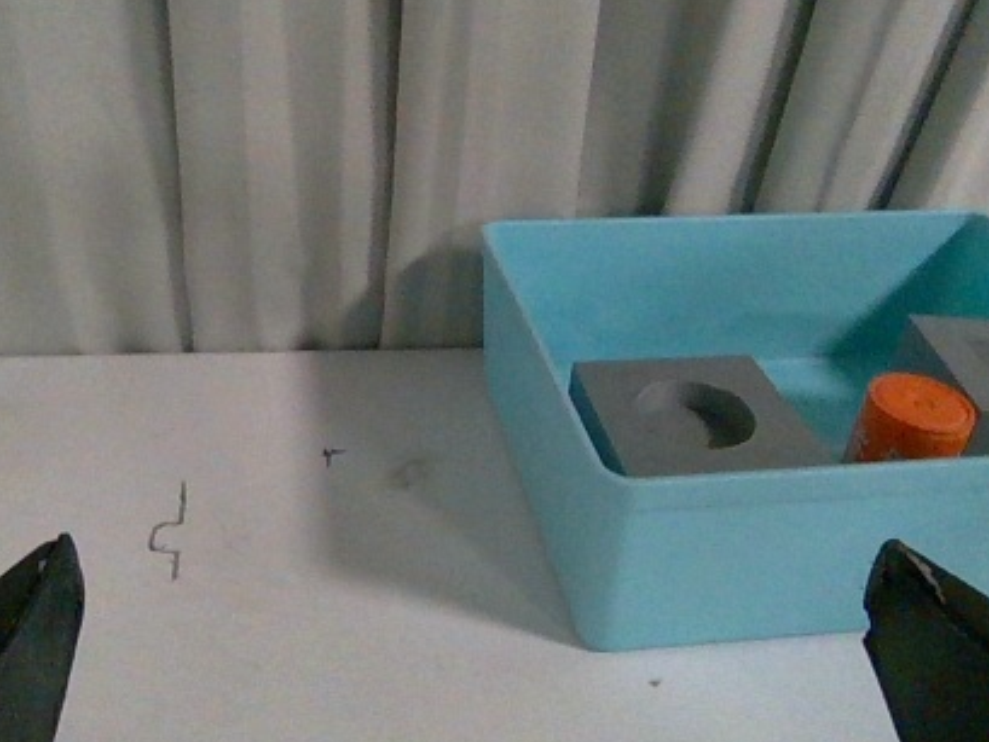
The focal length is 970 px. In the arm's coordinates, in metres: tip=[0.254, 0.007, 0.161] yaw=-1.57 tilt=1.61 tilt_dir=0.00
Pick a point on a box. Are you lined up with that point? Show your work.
Box: pixel (755, 537)
Going straight down, the gripper lands: below the picture
Offset right in the picture ~ 0.150 m
Offset up in the picture ~ 0.216 m
Picture right, in the arm's axes = (cos(yaw), sin(yaw)) = (cos(-1.57), sin(-1.57)) = (0.001, -1.000)
Picture up, in the arm's axes = (-sin(yaw), cos(yaw)) = (1.000, 0.001)
Move = offset right * picture right + offset up * picture up = 0.150 * (0.001, -1.000) + 0.216 * (1.000, 0.001) = (0.216, -0.150) m
New position = tip + move = (0.254, 0.007) + (0.216, -0.150) = (0.470, -0.143) m
Distance to move = sqrt(0.216**2 + (-0.150)**2) = 0.263 m
Lined up (within 0.02 m)? 0.263 >= 0.02, so no
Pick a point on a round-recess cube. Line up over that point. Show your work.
Round-recess cube: pixel (702, 419)
Going straight down, the gripper lands: below the picture
Offset right in the picture ~ 0.154 m
Offset up in the picture ~ 0.299 m
Picture right, in the arm's axes = (cos(yaw), sin(yaw)) = (cos(-1.57), sin(-1.57)) = (0.001, -1.000)
Picture up, in the arm's axes = (-sin(yaw), cos(yaw)) = (1.000, 0.001)
Move = offset right * picture right + offset up * picture up = 0.154 * (0.001, -1.000) + 0.299 * (1.000, 0.001) = (0.299, -0.154) m
New position = tip + move = (0.254, 0.007) + (0.299, -0.154) = (0.553, -0.147) m
Distance to move = sqrt(0.299**2 + (-0.154)**2) = 0.336 m
Already lined up (within 0.02 m)? 0.336 >= 0.02, so no
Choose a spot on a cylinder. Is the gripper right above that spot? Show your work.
Cylinder: pixel (912, 419)
Going straight down, the gripper lands: below the picture
Offset right in the picture ~ 0.239 m
Offset up in the picture ~ 0.277 m
Picture right, in the arm's axes = (cos(yaw), sin(yaw)) = (cos(-1.57), sin(-1.57)) = (0.001, -1.000)
Picture up, in the arm's axes = (-sin(yaw), cos(yaw)) = (1.000, 0.001)
Move = offset right * picture right + offset up * picture up = 0.239 * (0.001, -1.000) + 0.277 * (1.000, 0.001) = (0.277, -0.239) m
New position = tip + move = (0.254, 0.007) + (0.277, -0.239) = (0.531, -0.232) m
Distance to move = sqrt(0.277**2 + (-0.239)**2) = 0.366 m
Lined up (within 0.02 m)? 0.366 >= 0.02, so no
